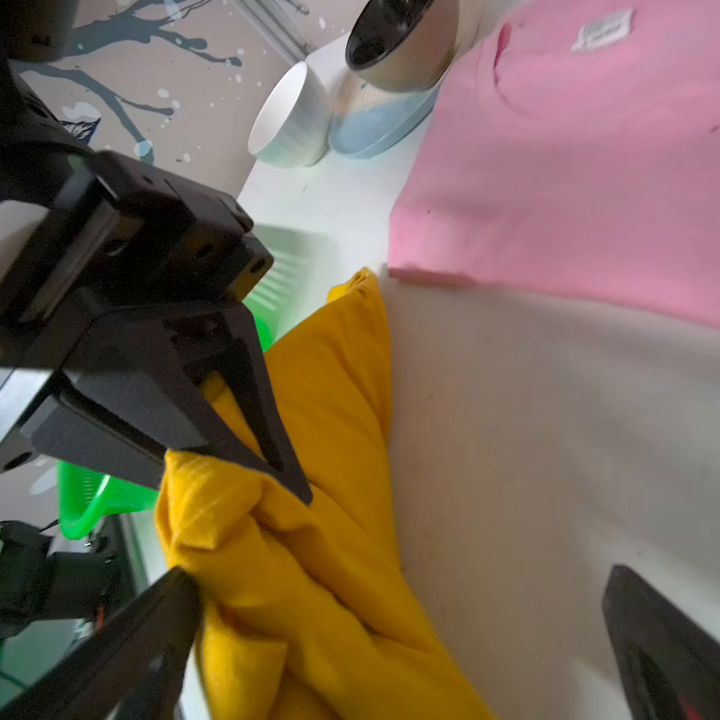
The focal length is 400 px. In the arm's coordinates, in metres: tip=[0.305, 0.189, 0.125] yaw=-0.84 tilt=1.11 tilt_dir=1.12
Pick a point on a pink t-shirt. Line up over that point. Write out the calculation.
Pink t-shirt: pixel (671, 171)
Where the gripper would land: (561, 597)
Error right in the picture ≈ 0.091 m
Error up in the picture ≈ 0.171 m
Picture right, in the arm's axes = (cos(yaw), sin(yaw)) = (cos(-0.84), sin(-0.84)) = (0.667, -0.745)
Picture up, in the arm's axes = (-sin(yaw), cos(yaw)) = (0.745, 0.667)
Move = error right · picture right + error up · picture up = 0.091 · (0.667, -0.745) + 0.171 · (0.745, 0.667) = (0.188, 0.046) m
New position = tip + move = (0.305, 0.189) + (0.188, 0.046) = (0.493, 0.235) m
Length of the move = √(0.188² + 0.046²) = 0.194 m
Already lined up (within 0.02 m)? 0.194 ≥ 0.02, so no
